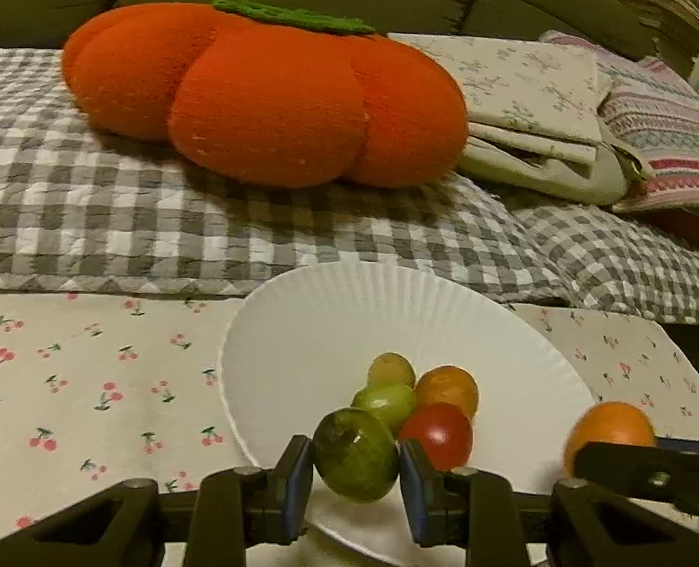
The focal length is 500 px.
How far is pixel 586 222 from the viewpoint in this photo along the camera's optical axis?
54.3 cm

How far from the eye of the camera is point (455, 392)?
260 millimetres

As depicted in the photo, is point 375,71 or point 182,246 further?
point 375,71

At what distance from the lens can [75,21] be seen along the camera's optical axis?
62.4 centimetres

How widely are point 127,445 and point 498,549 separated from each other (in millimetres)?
194

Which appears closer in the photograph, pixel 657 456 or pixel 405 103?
pixel 657 456

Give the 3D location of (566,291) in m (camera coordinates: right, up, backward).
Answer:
(0.184, -0.004, -0.400)

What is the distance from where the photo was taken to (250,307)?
0.26m

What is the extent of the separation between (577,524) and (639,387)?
1.195 feet

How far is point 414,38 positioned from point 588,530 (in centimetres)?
75.4

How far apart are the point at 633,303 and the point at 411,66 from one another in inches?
12.73

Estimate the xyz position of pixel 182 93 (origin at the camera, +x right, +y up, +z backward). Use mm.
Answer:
(-104, 121, -288)

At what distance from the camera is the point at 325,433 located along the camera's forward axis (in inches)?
5.87

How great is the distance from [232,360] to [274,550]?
0.09 metres

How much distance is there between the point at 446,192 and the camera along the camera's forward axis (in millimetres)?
469

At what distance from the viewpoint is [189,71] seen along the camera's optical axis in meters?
0.29

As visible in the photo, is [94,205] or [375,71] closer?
[94,205]

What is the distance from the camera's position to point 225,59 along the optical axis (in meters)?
0.29

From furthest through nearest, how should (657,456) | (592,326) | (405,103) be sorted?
(592,326) > (405,103) > (657,456)

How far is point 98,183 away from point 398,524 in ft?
0.91

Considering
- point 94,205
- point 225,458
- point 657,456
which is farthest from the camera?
point 94,205

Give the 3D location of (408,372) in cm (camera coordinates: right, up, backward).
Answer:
(3.3, -5.0, -27.7)

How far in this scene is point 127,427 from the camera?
21.9 centimetres
